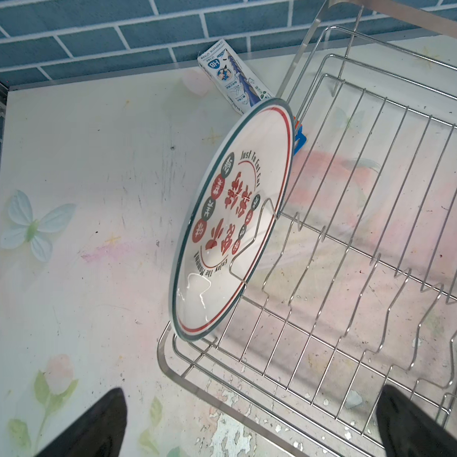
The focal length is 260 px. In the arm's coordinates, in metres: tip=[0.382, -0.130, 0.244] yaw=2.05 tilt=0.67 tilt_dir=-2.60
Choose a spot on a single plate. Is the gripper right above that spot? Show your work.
Single plate: pixel (230, 222)
Going straight down, the gripper lands at: (256, 332)
Error right in the image: about -0.018 m
Error up in the image: about 0.093 m
Image right, in the arm's axes = (cos(yaw), sin(yaw)) = (cos(2.05), sin(2.05)) = (-0.461, 0.887)
Image up, in the arm's axes = (-sin(yaw), cos(yaw)) = (-0.887, -0.461)
Move = error right * image right + error up * image up = -0.018 * (-0.461, 0.887) + 0.093 * (-0.887, -0.461) = (-0.074, -0.059) m
Goal = tip + move = (0.382, -0.130) + (-0.074, -0.059) = (0.308, -0.189) m
Length of the move = sqrt((-0.074)^2 + (-0.059)^2) = 0.095 m
Lined up (within 0.02 m)? 0.095 >= 0.02, so no
